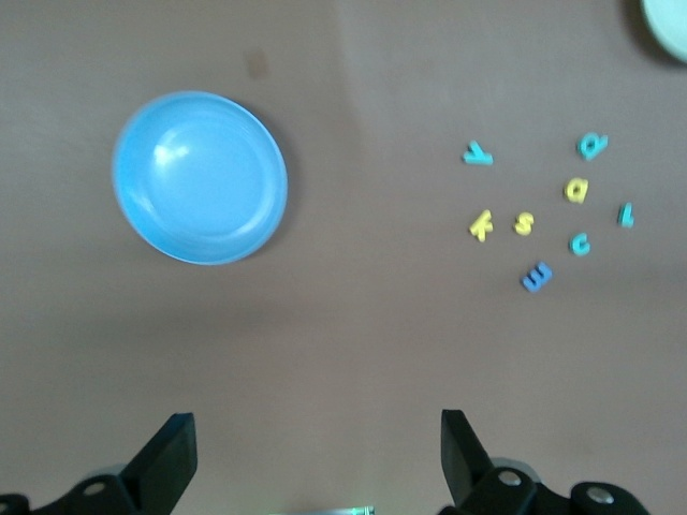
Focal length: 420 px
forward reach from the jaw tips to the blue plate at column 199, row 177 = 13.7 in
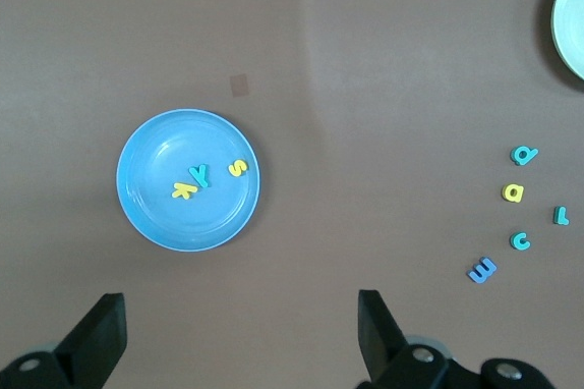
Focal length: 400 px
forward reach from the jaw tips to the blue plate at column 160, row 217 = 15.6 in
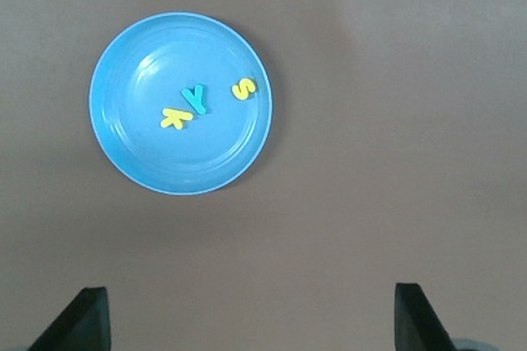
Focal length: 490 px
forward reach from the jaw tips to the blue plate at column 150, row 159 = 15.0 in
